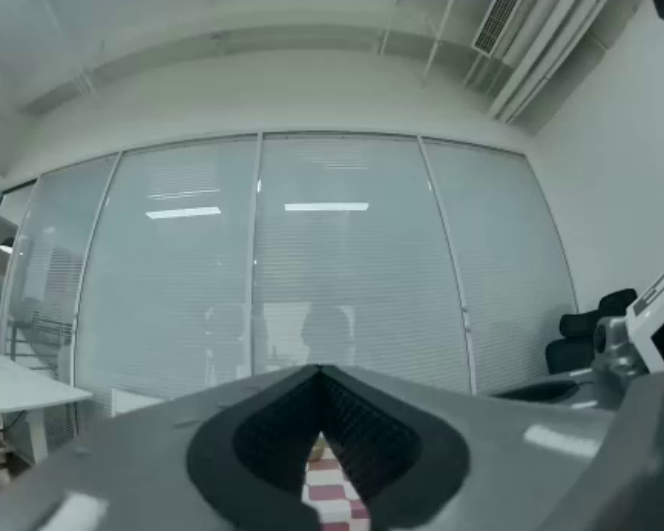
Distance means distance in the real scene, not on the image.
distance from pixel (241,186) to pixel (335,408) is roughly 128.8 cm
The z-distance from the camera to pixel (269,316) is 101.9 cm.
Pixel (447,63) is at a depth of 174.1 cm.
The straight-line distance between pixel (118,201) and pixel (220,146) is 73.7 cm.
